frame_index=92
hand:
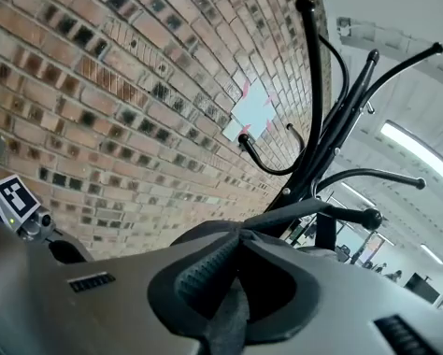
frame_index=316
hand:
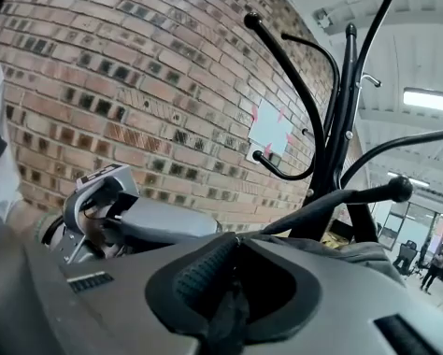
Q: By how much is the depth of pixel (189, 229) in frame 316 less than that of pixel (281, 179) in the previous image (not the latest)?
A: 56.5 inches
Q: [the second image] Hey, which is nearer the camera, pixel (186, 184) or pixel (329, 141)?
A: pixel (329, 141)
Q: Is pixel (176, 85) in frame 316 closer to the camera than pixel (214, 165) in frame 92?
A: yes
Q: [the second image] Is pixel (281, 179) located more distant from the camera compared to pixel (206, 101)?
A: yes
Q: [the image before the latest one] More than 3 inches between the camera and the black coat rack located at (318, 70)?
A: yes
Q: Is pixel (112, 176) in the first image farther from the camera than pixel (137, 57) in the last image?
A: yes
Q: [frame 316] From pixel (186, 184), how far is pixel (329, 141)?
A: 20.5 inches
